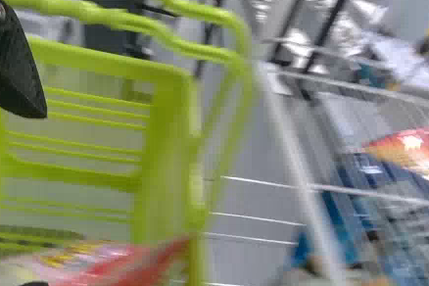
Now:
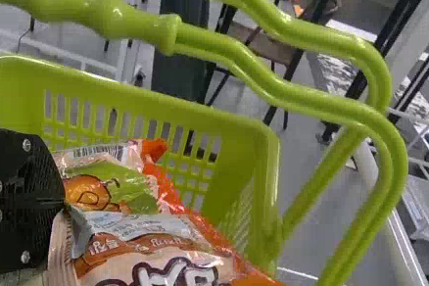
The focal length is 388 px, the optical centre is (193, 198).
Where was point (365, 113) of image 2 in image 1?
[240, 49]
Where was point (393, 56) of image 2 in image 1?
[278, 0]
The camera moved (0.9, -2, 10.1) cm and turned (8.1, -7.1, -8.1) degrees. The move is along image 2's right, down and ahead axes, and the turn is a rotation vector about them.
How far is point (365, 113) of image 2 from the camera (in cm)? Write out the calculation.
Match in image 1: (240, 49)
Lens distortion: small
Without the rotation = (240, 49) rotated by (-8.1, 7.1, 8.1) degrees = (303, 117)
Parallax in x = 303 - 365 = -62 px
Pixels from centre = 303 - 193 = 110 px
Depth = (focal length * move right - pixels from centre * move ahead) / parallax = (388 * 0.9 - 110 * 10.1) / (-62) = (349.2 - 1111) / (-62) = -761.8 / (-62) = 12.3 cm
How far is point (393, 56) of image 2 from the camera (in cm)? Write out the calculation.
Match in image 1: (278, 0)
Lens distortion: small
Without the rotation = (278, 0) rotated by (-8.1, 7.1, 8.1) degrees = (347, 75)
Parallax in x = 347 - 393 = -46 px
Pixels from centre = 347 - 193 = 154 px
Depth = (focal length * move right - pixels from centre * move ahead) / parallax = (388 * 0.9 - 154 * 10.1) / (-46) = (349.2 - 1555.4) / (-46) = -1206.2 / (-46) = 26.2 cm
